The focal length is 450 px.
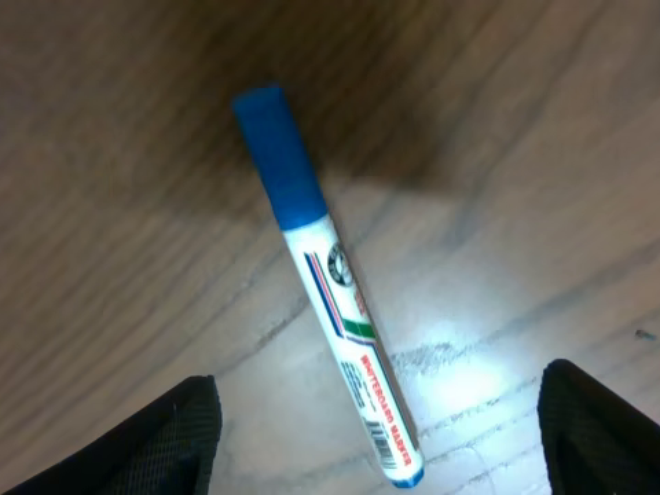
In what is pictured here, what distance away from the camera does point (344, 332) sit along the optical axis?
0.134m

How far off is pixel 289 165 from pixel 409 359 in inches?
3.07

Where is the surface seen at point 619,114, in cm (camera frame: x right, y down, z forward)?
(8.7, -4.0, 12.6)

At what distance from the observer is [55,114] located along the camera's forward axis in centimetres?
13.3

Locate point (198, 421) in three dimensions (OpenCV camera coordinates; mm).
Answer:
(-26, 35, 91)

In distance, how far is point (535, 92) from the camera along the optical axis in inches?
4.94

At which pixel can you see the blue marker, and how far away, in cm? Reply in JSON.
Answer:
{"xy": [326, 281], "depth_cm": 13.0}

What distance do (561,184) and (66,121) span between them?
0.148m

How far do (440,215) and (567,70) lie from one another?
0.181ft

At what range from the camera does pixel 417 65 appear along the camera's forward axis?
12.5 centimetres

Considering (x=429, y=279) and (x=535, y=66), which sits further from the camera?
(x=429, y=279)

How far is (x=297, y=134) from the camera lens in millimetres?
124

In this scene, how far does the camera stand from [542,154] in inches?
5.14

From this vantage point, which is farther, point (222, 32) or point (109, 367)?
point (109, 367)

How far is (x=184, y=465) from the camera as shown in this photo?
85 millimetres

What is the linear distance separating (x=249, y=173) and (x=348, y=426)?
0.096m

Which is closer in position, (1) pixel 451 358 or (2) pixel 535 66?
(2) pixel 535 66

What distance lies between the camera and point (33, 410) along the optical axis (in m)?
0.163
